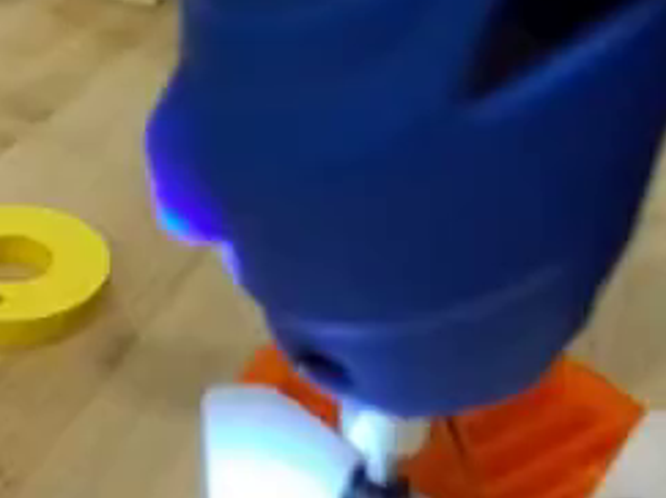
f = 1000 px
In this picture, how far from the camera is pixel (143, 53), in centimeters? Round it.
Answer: 66
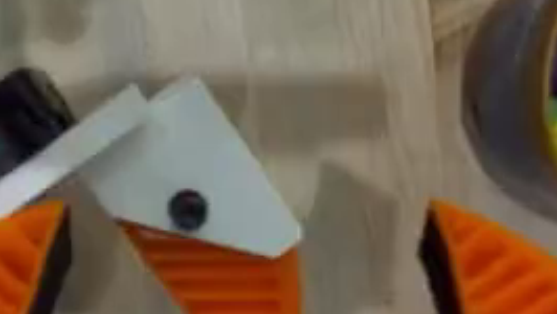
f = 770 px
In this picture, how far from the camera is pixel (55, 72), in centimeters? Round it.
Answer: 36
